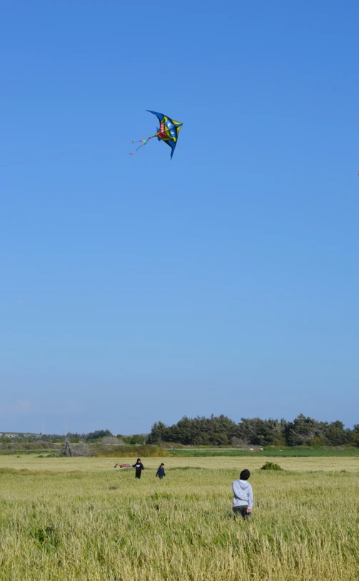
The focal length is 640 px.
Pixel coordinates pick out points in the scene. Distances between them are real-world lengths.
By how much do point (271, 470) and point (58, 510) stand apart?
29910 millimetres

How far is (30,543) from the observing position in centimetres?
1173

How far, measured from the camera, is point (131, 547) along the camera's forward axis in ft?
35.0

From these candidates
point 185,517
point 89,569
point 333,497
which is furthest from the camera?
point 333,497

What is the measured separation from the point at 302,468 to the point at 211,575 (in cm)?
4406

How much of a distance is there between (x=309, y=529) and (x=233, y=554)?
2.31 m

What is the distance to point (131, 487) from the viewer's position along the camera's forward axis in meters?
28.9

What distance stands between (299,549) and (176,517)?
4.49 meters

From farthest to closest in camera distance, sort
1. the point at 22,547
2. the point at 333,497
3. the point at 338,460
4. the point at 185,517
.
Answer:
the point at 338,460 → the point at 333,497 → the point at 185,517 → the point at 22,547

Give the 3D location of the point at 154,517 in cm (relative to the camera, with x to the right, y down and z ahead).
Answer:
(-55, 503, 1427)

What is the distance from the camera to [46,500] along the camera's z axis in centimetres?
2062

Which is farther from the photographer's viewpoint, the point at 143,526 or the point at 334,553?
the point at 143,526

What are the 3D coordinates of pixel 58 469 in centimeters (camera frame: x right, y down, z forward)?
(-1048, 1544, 5556)

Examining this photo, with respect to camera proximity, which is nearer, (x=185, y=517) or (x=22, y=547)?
(x=22, y=547)

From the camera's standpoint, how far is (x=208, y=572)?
9078mm

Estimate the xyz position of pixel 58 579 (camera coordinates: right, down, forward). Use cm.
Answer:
(-175, 416, 927)

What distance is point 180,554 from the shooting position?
9.75 meters

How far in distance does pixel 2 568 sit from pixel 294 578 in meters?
4.48

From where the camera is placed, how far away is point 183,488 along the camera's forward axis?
2683 centimetres

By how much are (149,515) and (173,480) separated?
19910mm

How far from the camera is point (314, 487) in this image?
2680 cm

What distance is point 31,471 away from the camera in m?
49.8

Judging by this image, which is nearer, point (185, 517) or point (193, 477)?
point (185, 517)
